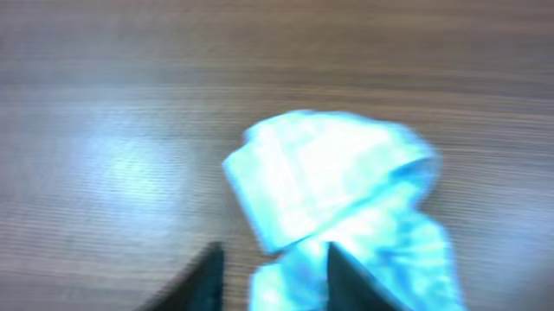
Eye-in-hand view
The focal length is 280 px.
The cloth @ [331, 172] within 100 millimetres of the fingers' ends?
Yes
